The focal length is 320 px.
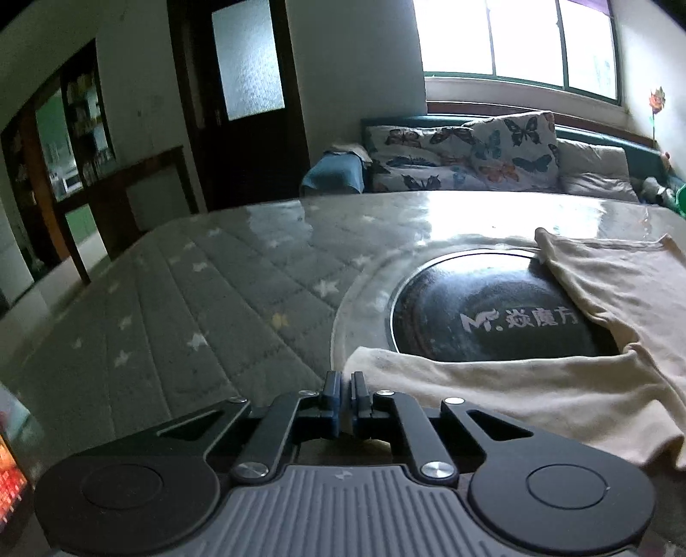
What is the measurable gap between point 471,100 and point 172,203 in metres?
2.486

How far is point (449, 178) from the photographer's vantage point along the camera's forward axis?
147.4 centimetres

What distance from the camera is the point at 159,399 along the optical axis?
207mm

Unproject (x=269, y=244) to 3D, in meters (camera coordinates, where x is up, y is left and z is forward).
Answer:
(0.075, 0.097, 0.405)

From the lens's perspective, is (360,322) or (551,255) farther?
(551,255)

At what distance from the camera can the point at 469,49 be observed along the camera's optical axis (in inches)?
71.74

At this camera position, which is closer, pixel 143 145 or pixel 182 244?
pixel 182 244

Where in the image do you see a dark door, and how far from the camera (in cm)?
(245, 107), 207.6 cm

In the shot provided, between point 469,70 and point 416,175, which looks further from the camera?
point 469,70

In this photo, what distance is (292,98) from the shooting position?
1704mm

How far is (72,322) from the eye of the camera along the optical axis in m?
0.314

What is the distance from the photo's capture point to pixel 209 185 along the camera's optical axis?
6.993ft

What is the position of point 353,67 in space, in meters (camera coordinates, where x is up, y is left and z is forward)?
(1.409, -0.056, 1.531)

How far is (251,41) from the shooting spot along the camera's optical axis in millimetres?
1712

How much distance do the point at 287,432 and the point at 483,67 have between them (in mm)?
2909

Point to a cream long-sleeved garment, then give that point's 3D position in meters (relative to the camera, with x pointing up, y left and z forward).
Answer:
(515, 394), at (-0.061, -0.112, 0.181)

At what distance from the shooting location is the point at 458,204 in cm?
45.9

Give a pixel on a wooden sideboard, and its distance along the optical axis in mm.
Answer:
[114, 220], 2245 mm

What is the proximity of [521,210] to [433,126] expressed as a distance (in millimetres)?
1492

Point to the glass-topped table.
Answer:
(193, 300)

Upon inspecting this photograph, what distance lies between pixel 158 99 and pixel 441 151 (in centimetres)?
200.0

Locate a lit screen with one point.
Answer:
(9, 471)

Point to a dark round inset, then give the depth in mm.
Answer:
(493, 317), 248 mm
